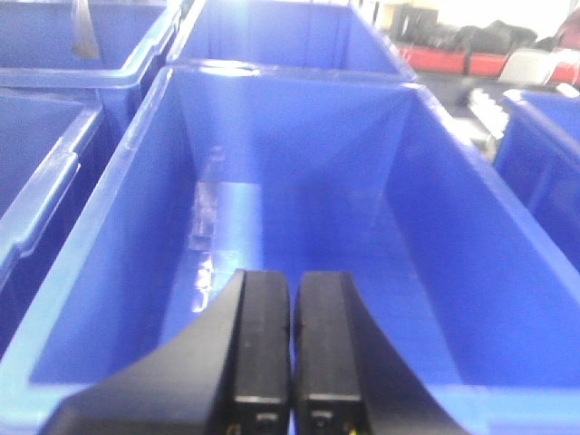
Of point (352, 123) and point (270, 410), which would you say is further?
point (352, 123)

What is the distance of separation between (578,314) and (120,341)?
13.23 inches

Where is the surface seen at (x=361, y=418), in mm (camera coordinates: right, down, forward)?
(13, 34, 69)

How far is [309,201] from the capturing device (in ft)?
2.134

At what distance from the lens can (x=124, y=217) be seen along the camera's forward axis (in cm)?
37.2

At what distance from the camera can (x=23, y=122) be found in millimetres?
489

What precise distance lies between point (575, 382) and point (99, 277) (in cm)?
32.7

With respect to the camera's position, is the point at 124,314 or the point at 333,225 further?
the point at 333,225

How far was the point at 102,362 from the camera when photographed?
0.325 meters

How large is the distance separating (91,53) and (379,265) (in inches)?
23.01

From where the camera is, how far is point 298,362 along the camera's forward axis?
0.275 feet

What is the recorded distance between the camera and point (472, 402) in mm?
227

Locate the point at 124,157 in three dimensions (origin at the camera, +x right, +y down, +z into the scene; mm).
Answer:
(-135, -35, 393)

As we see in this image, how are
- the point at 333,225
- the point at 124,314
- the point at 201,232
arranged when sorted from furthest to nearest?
the point at 333,225
the point at 201,232
the point at 124,314

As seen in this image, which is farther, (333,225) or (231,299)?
(333,225)

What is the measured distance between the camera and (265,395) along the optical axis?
0.259 ft

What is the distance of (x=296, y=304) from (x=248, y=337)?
0.047 feet

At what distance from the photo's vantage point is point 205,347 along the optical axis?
0.269 feet

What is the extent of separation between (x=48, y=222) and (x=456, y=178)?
0.383 metres

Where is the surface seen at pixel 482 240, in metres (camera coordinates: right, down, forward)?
(0.185, 0.040, 0.412)

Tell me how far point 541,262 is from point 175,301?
33.9 centimetres

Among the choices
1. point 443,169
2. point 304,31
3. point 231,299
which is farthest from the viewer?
point 304,31

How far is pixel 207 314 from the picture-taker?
0.313ft
